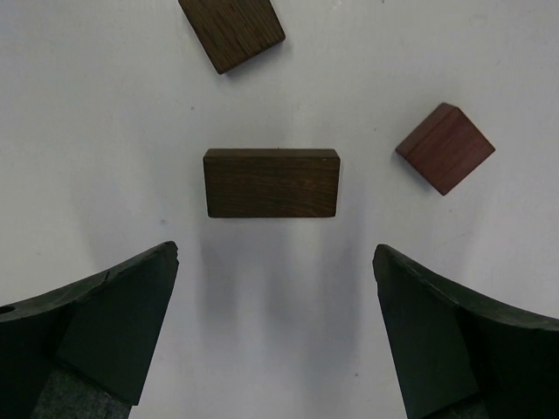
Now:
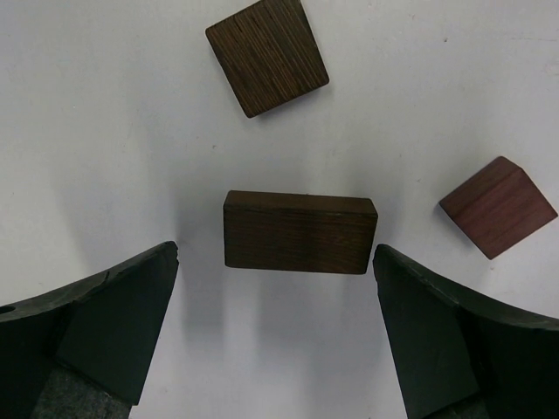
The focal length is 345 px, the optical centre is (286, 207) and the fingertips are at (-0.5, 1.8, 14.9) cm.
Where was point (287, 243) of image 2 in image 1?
[262, 190]
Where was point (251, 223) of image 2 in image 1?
[228, 172]
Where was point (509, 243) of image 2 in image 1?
[458, 179]
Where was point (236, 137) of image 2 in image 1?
[211, 98]
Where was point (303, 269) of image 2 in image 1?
[278, 215]
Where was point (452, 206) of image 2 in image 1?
[404, 148]
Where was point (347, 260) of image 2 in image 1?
[316, 203]
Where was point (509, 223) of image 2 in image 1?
[454, 158]
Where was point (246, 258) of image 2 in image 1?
[227, 208]
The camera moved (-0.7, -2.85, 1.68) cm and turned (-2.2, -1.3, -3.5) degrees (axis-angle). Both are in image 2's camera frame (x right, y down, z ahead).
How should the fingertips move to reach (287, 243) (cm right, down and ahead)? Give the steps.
Same point in image 1: (262, 190)
Lens distortion: small
With the camera's turn undone = (262, 190) rotated by (2.2, 1.3, 3.5) degrees = (271, 176)
Shift in y = 176 − 243 = -67 px
Pixels from centre = 176 − 207 = -31 px
Depth = (focal length × move down − pixels from centre × move ahead) / shift = (345 × (-2.85) − (-31) × 1.68) / (-67) = (-983.25 − (-52.08)) / (-67) = -931.17 / (-67) = 13.9 cm
Right of the camera = (x − centre x) × depth / focal length = (287 − 286) × 13.9 / 345 = 0.0 cm
Down from the camera = (y − centre y) × depth / focal length = (243 − 207) × 13.9 / 345 = 1.5 cm
From the fingertips = (right, down, depth) − fingertips = (0.0, 1.5, 13.9) − (-0.5, 1.8, 14.9) = (0.5, -0.3, -1.0) cm
Between the fingers? maybe
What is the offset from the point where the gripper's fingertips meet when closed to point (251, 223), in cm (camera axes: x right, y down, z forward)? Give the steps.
Same point in image 1: (228, 172)
Lens distortion: small
With the camera's turn undone = (228, 172) rotated by (2.2, 1.3, 3.5) degrees = (238, 155)
Shift in y = 155 − 223 = -68 px
Pixels from centre = 155 − 207 = -52 px
Depth = (focal length × move down − pixels from centre × move ahead) / shift = (345 × (-2.85) − (-52) × 1.68) / (-68) = (-983.25 − (-87.36)) / (-68) = -895.89 / (-68) = 13.2 cm
Right of the camera = (x − centre x) × depth / focal length = (251 − 286) × 13.2 / 345 = -1.3 cm
Down from the camera = (y − centre y) × depth / focal length = (223 − 207) × 13.2 / 345 = 0.6 cm
From the fingertips = (right, down, depth) − fingertips = (-1.3, 0.6, 13.2) − (-0.5, 1.8, 14.9) = (-0.8, -1.2, -1.7) cm
Between the fingers? no
